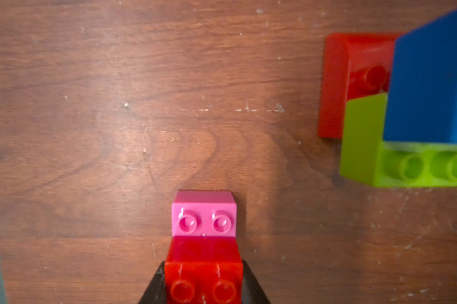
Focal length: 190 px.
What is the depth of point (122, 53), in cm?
9.6
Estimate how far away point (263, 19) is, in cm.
9.3
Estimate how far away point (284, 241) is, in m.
0.115
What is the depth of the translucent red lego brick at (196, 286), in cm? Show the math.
True size ≈ 3.1 cm
Endpoints: (166, 286), (241, 286)
Size in pixels = 241 - 166 = 75 px
Depth = focal length · true size / size in pixels = 190 · 3.1 / 75 = 7.9 cm
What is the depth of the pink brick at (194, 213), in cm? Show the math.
True size ≈ 3.1 cm
Endpoints: (171, 213), (236, 214)
Size in pixels = √((236 - 171)² + (214 - 213)²) = 65 px
Depth = focal length · true size / size in pixels = 190 · 3.1 / 65 = 9.1 cm
